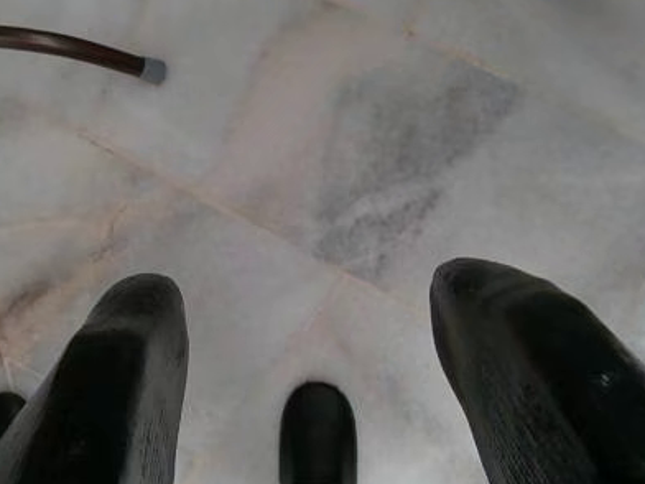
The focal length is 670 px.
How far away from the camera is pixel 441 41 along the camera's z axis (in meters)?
0.712

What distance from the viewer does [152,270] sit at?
26.50 inches

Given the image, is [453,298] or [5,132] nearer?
[453,298]

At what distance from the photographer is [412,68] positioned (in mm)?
707

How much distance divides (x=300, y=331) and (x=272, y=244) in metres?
0.092

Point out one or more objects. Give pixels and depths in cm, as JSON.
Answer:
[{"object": "floor", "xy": [377, 144], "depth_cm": 69.4}]

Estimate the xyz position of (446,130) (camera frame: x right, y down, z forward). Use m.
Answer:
(0.126, -0.113, 0.696)

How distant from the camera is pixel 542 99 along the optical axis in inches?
27.65

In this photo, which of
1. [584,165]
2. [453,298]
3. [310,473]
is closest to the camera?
[453,298]

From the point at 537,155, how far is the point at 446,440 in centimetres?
29.4

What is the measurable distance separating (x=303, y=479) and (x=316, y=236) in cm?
23.3

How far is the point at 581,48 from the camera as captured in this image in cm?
71.1

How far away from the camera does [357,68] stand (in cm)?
70.7

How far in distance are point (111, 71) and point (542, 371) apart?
714 mm

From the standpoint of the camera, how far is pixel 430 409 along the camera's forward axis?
65.5 cm

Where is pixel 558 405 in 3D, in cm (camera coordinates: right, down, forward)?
(2.3, 1.6, 6.8)

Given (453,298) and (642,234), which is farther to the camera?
(642,234)

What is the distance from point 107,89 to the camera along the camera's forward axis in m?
0.704
